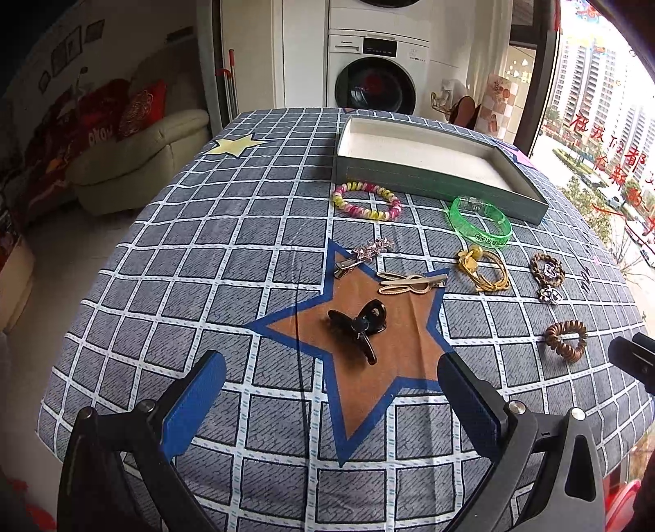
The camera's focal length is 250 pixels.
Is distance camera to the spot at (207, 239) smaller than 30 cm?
yes
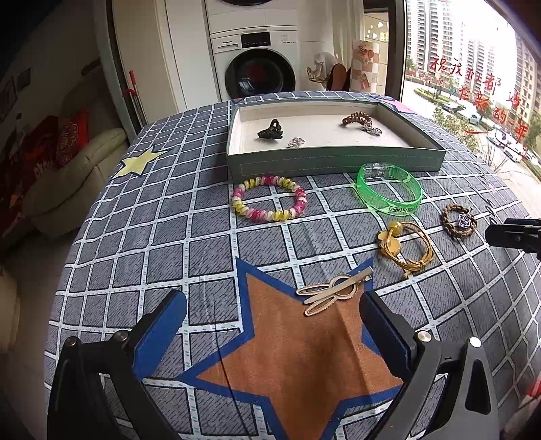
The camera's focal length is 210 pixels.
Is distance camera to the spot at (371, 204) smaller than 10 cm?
no
